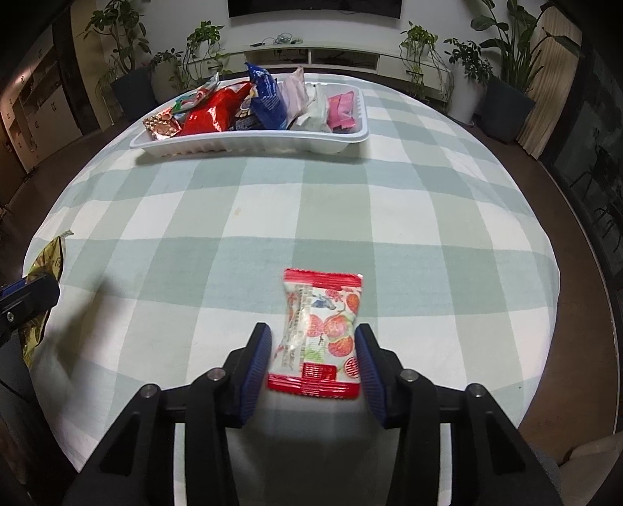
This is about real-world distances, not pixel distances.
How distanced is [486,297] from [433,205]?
0.282 ft

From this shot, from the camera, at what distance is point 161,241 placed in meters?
0.155

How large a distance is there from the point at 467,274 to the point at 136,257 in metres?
0.245

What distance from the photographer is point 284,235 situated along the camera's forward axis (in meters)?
0.157

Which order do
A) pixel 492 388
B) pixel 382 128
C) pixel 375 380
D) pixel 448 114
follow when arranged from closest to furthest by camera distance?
pixel 375 380, pixel 492 388, pixel 382 128, pixel 448 114

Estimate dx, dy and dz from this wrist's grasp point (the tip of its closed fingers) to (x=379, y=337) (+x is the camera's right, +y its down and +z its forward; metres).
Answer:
(0.036, 0.000, -0.006)

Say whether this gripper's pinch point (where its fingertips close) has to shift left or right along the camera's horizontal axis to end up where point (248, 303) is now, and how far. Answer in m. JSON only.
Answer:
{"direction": "left", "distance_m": 0.038}

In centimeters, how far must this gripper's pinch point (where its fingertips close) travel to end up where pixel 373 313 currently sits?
3.6

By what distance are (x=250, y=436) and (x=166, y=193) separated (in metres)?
0.204

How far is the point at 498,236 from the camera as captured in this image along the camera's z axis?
0.524 ft

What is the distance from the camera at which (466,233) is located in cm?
16.0

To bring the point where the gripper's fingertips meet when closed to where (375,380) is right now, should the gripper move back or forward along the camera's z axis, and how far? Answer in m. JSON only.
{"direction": "back", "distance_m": 0.050}

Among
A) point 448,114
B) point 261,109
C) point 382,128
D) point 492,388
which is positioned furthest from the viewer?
point 448,114

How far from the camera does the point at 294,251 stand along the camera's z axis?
0.151 m

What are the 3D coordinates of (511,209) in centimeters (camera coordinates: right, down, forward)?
(21.1, -6.5, 18.1)

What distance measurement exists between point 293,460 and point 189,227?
0.545 feet

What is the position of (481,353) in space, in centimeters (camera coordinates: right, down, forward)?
(10.5, 5.2, 11.4)

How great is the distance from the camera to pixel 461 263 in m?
0.147

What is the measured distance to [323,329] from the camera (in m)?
0.110

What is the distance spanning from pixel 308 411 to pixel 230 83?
1.889 feet

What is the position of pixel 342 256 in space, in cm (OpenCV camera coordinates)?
(1.9, -0.8, 14.9)

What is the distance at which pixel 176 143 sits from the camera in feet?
0.633

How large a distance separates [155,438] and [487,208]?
273 mm

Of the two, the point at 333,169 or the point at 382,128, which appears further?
the point at 382,128

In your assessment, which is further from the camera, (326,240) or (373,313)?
(326,240)

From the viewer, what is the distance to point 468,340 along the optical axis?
119mm

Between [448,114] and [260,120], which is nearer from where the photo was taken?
[260,120]
